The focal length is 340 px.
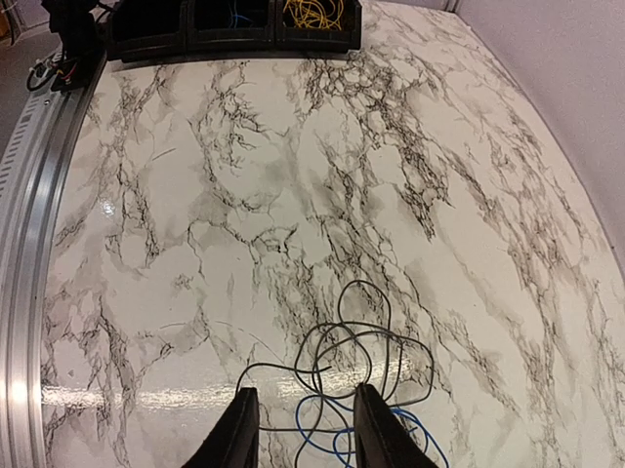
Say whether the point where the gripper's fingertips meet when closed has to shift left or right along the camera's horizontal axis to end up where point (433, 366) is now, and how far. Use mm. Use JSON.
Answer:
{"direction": "right", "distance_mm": 110}

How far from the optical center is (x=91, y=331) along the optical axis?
243mm

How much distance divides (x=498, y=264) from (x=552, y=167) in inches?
8.97

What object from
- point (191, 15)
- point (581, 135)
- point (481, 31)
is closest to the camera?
point (191, 15)

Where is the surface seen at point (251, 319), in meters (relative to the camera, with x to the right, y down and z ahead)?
(-0.043, 0.072, 0.267)

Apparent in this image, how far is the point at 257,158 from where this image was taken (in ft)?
1.131

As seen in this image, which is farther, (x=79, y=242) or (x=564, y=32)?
(x=564, y=32)

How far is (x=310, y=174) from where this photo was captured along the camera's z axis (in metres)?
0.342

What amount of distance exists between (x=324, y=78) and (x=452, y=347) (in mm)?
362

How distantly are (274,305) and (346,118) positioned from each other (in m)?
0.240

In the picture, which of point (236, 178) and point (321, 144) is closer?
point (236, 178)

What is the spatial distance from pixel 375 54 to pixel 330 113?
0.176m

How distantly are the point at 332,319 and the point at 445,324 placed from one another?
106 mm

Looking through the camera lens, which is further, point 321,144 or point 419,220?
point 321,144

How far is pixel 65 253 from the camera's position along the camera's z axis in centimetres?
27.2

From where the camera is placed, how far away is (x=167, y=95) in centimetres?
38.2

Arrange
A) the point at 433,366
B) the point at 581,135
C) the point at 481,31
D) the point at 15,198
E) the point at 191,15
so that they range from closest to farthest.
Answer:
the point at 433,366
the point at 15,198
the point at 191,15
the point at 581,135
the point at 481,31

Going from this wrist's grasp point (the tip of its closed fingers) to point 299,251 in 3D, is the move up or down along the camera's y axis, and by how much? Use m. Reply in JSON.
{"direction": "up", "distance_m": 0.034}

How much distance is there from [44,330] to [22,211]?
0.489ft

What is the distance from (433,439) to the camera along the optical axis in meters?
0.231

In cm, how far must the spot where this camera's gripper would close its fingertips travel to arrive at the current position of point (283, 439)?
17.1

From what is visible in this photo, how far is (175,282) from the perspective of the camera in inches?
10.81

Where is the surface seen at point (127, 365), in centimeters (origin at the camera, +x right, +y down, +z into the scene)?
(-14.6, 11.0, 23.6)

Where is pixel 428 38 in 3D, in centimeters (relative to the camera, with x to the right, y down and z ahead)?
(22.9, -35.6, 52.4)

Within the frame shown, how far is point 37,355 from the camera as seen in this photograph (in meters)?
0.225

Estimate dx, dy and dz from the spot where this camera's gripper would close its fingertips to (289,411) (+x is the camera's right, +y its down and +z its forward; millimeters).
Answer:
(-13, 89, 142)

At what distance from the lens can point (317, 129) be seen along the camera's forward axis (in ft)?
1.227
